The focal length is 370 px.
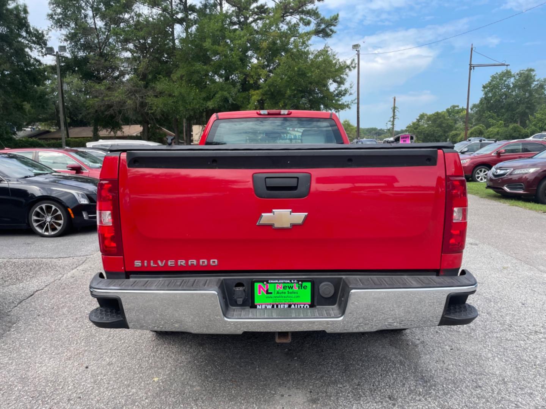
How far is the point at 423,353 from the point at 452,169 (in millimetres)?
1654

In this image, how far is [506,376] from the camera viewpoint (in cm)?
269

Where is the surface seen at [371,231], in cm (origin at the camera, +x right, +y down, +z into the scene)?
(59, 16, 221)

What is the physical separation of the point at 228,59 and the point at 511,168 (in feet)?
60.4

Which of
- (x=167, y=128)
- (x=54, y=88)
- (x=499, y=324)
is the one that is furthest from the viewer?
(x=54, y=88)

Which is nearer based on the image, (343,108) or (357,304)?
(357,304)

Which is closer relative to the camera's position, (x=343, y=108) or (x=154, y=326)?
(x=154, y=326)

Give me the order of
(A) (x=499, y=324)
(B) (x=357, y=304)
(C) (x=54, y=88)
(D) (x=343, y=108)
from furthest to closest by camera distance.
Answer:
(C) (x=54, y=88)
(D) (x=343, y=108)
(A) (x=499, y=324)
(B) (x=357, y=304)

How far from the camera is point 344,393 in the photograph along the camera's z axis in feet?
8.25

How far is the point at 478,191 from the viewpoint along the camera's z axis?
12531 millimetres

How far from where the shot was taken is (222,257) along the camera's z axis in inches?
88.7

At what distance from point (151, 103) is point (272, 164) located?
90.1 ft

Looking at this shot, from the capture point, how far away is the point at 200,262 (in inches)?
88.9

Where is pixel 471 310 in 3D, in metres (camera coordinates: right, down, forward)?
(1.26, 0.67, 2.34)

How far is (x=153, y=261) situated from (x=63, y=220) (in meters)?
5.47

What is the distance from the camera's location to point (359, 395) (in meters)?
2.50

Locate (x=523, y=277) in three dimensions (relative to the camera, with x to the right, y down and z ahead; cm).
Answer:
(319, 93, 472)

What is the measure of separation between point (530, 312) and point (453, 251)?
7.34 ft

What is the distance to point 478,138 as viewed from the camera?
22.0m

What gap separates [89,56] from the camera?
3108 cm

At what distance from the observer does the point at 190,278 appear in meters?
2.25

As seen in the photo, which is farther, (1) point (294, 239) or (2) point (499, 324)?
(2) point (499, 324)

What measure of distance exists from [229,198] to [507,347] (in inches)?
106
